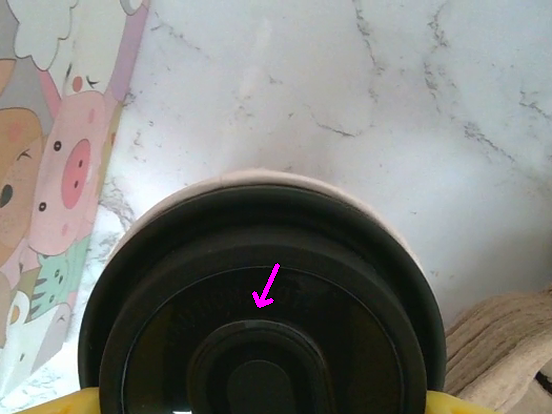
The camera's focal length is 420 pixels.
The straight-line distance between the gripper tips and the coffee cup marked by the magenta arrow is 2.8 cm.
